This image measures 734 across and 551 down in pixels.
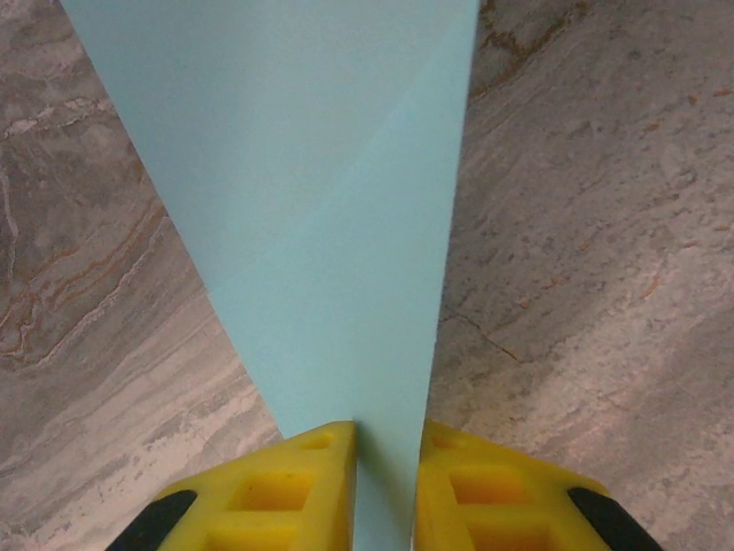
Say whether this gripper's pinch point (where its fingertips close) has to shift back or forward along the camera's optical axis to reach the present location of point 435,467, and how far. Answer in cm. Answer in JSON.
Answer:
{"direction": "back", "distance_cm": 2.3}

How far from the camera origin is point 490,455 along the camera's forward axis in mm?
74

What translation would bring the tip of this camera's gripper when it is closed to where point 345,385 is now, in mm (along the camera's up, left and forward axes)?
(10, 7, 10)

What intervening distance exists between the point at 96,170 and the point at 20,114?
28mm

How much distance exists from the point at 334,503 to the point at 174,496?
2.3 cm

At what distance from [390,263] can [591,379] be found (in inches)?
2.07

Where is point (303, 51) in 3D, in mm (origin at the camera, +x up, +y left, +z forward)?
(53, 16, 106)

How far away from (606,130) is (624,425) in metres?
0.066

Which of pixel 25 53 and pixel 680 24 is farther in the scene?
pixel 25 53

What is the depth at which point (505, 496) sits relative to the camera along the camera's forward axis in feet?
0.235

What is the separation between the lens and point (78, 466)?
0.405ft

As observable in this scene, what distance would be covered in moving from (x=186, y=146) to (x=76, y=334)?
0.197 ft

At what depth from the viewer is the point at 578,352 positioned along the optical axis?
0.101 m

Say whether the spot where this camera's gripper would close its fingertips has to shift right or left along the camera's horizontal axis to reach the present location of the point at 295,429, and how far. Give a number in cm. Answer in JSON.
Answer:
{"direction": "left", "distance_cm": 2.0}

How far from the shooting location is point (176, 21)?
0.111 m

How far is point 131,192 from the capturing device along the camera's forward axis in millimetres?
117

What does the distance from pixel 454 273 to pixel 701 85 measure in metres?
0.066

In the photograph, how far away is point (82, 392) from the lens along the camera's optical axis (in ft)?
0.401

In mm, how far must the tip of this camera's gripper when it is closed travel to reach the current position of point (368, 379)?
15

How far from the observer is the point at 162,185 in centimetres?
11.5

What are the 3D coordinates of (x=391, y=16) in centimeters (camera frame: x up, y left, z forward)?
(5.9, -0.4, 10.2)

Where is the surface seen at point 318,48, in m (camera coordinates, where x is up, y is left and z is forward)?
(0.053, 0.013, 0.105)

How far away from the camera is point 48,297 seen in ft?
0.402

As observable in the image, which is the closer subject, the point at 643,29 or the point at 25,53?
the point at 643,29
